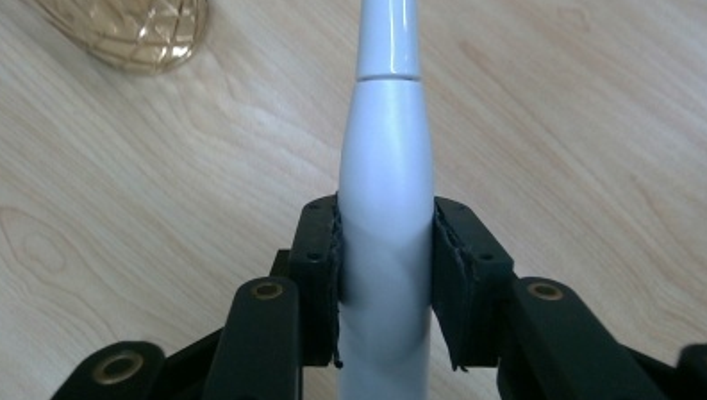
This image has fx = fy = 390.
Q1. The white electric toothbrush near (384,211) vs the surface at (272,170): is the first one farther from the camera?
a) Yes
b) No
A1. b

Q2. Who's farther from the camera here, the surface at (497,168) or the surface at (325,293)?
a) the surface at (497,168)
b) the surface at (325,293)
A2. a

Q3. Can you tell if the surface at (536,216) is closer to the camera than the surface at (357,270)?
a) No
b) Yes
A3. a

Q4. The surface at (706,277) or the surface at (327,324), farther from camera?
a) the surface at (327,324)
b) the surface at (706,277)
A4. b

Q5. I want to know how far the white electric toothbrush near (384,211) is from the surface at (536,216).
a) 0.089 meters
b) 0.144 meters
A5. b

